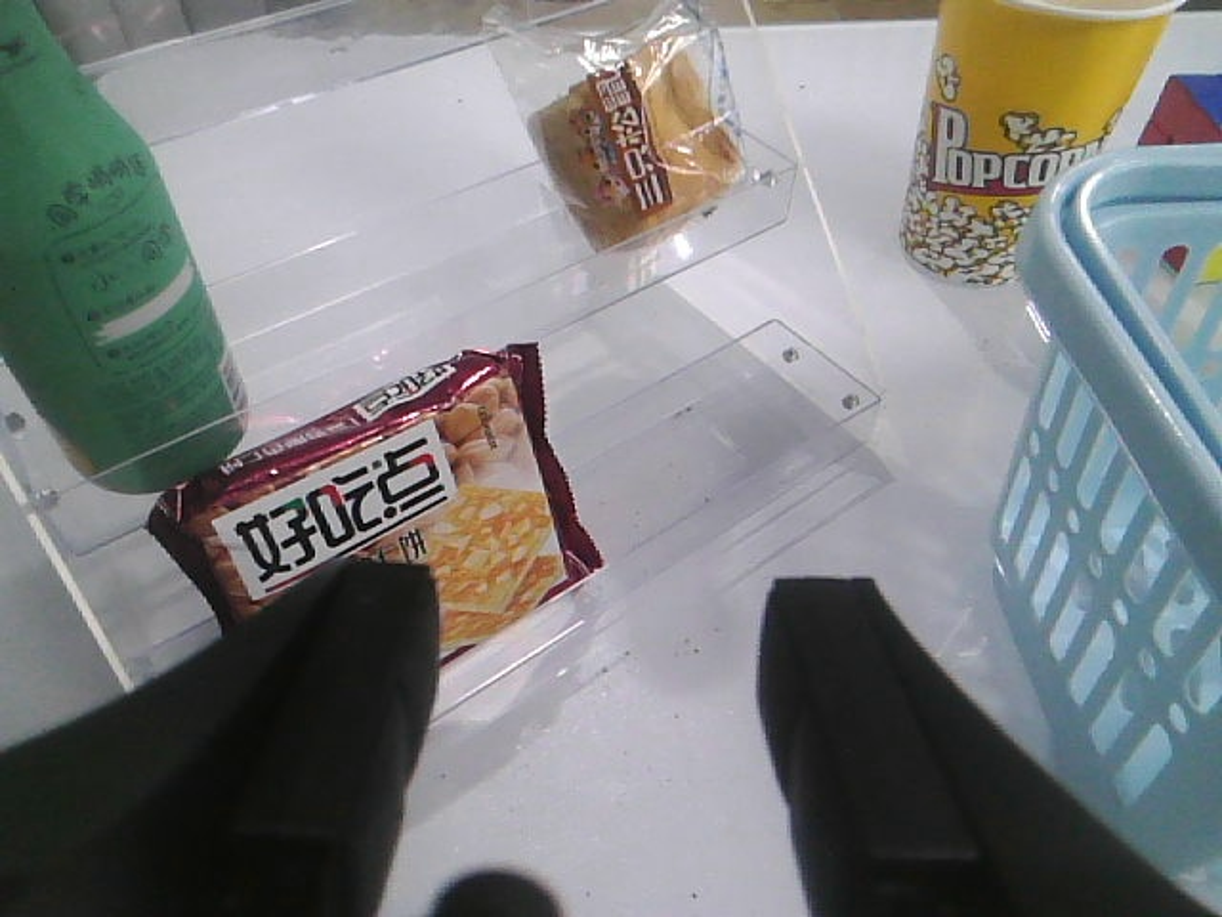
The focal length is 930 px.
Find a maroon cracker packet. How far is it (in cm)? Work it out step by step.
Position in the image: (434, 472)
Edge pixels: (217, 615), (554, 455)
Apparent size = √((554 - 217)² + (615 - 455)²) = 373 px
Real size ≈ 13.4 cm
Distance from the camera = focal length · real size / apparent size = 930 · 13.4 / 373 = 33.4 cm
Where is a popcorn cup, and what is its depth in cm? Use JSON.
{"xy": [1033, 77], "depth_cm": 47.1}
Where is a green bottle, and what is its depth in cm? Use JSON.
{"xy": [111, 342], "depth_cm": 29.1}
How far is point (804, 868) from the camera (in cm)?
9.0
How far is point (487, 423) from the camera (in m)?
0.350
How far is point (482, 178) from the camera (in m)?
0.664
